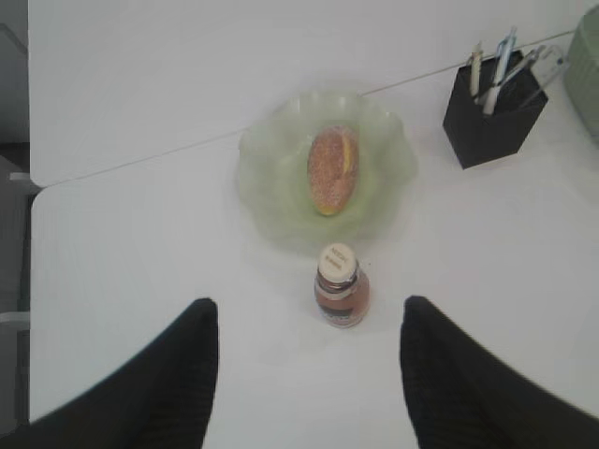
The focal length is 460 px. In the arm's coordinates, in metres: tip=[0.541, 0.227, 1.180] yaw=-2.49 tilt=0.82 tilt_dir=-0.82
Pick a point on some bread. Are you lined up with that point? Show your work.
Bread: pixel (332, 170)
Going straight down, the gripper lands at: (344, 406)
Gap right in the picture ≈ -0.003 m
Gap up in the picture ≈ 0.250 m
Picture right, in the arm's axes = (cos(yaw), sin(yaw)) = (cos(-2.49), sin(-2.49)) = (-0.795, -0.606)
Picture up, in the arm's axes = (-sin(yaw), cos(yaw)) = (0.606, -0.795)
Move = gap right × picture right + gap up × picture up = -0.003 × (-0.795, -0.606) + 0.250 × (0.606, -0.795) = (0.154, -0.197) m
Target = tip + move = (0.541, 0.227) + (0.154, -0.197) = (0.695, 0.030) m
Distance to move = √(0.154² + (-0.197)²) = 0.250 m
Lined up (within 0.02 m)? 0.250 ≥ 0.02, so no
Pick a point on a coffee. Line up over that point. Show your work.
Coffee: pixel (342, 289)
Going straight down, the gripper lands at: (344, 406)
Gap right in the picture ≈ 0.004 m
Gap up in the picture ≈ 0.090 m
Picture right, in the arm's axes = (cos(yaw), sin(yaw)) = (cos(-2.49), sin(-2.49)) = (-0.795, -0.606)
Picture up, in the arm's axes = (-sin(yaw), cos(yaw)) = (0.606, -0.795)
Move = gap right × picture right + gap up × picture up = 0.004 × (-0.795, -0.606) + 0.090 × (0.606, -0.795) = (0.051, -0.074) m
Target = tip + move = (0.541, 0.227) + (0.051, -0.074) = (0.592, 0.153) m
Distance to move = √(0.051² + (-0.074)²) = 0.090 m
Lined up before the move (within 0.02 m)? 0.090 ≥ 0.02, so no
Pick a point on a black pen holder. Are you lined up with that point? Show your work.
Black pen holder: pixel (491, 123)
Going straight down, the gripper lands at: (344, 406)
Gap right in the picture ≈ 0.168 m
Gap up in the picture ≈ 0.273 m
Picture right, in the arm's axes = (cos(yaw), sin(yaw)) = (cos(-2.49), sin(-2.49)) = (-0.795, -0.606)
Picture up, in the arm's axes = (-sin(yaw), cos(yaw)) = (0.606, -0.795)
Move = gap right × picture right + gap up × picture up = 0.168 × (-0.795, -0.606) + 0.273 × (0.606, -0.795) = (0.032, -0.319) m
Target = tip + move = (0.541, 0.227) + (0.032, -0.319) = (0.573, -0.092) m
Distance to move = √(0.032² + (-0.319)²) = 0.321 m
Lined up (within 0.02 m)? 0.321 ≥ 0.02, so no
